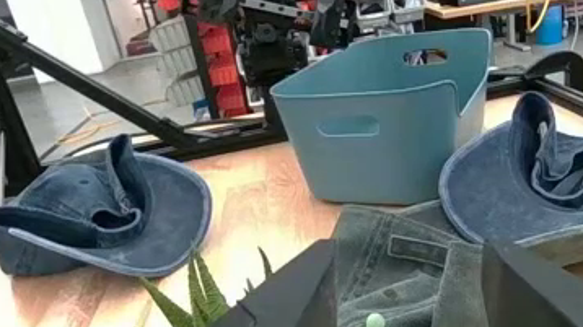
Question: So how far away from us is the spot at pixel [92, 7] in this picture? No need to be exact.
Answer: The depth is 572 cm.

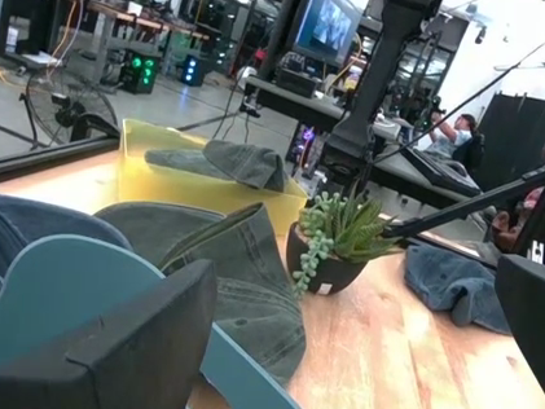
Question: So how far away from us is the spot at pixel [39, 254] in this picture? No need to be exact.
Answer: The depth is 21 cm.

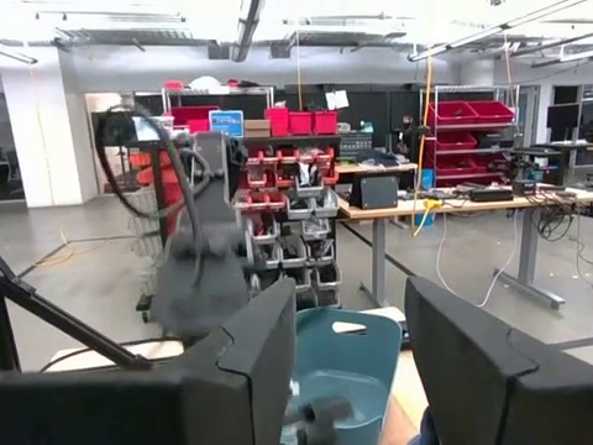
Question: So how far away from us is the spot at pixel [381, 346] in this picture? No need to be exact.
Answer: The depth is 66 cm.

